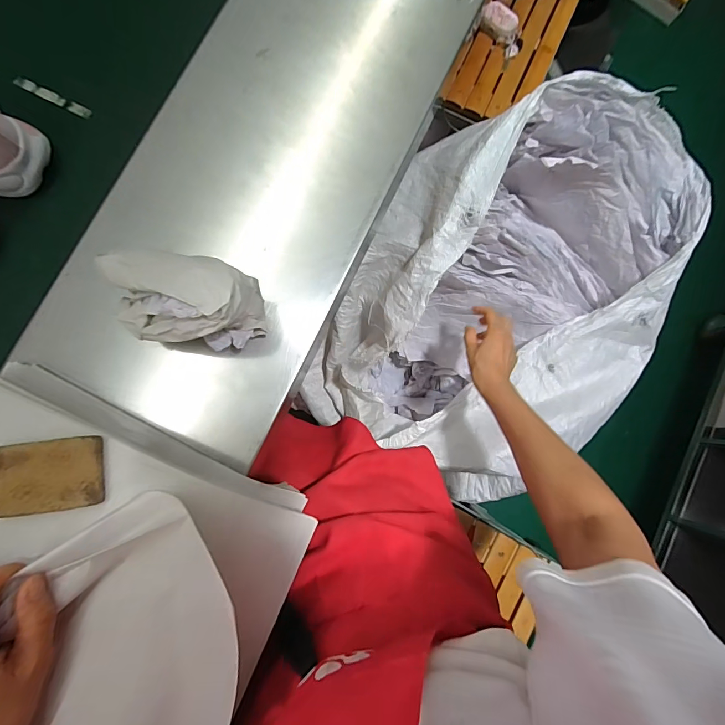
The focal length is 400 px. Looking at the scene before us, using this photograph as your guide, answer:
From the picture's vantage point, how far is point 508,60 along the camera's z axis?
67.3 centimetres

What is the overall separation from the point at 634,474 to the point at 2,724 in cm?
136.6

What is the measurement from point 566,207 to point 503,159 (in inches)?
7.50

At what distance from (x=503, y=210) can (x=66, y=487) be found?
628 millimetres

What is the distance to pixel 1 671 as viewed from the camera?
0.803ft

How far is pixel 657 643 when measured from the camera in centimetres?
19.2

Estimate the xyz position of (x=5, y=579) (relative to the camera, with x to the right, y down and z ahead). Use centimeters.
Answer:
(-23.1, 14.1, 26.1)

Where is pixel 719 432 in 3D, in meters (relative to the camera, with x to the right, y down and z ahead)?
(0.945, 0.186, 1.027)

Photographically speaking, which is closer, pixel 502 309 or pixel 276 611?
pixel 276 611

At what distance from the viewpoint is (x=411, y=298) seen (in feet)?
1.941

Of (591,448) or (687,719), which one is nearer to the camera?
(687,719)

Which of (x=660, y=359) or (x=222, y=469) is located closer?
(x=222, y=469)

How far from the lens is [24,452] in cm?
29.2

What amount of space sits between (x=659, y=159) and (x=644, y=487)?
0.908 m

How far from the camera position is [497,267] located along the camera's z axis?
620 millimetres

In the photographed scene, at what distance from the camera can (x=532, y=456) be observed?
16.78 inches

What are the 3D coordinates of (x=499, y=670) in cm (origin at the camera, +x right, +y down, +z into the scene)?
(9.1, 20.4, 26.1)

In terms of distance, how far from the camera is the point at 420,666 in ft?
0.791

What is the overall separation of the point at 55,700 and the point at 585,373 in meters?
0.750

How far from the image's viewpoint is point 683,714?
152mm

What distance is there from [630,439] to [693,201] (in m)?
0.833

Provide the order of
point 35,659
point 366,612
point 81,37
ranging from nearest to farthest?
point 35,659 → point 366,612 → point 81,37

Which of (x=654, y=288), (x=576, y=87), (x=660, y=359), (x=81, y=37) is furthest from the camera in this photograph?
(x=660, y=359)
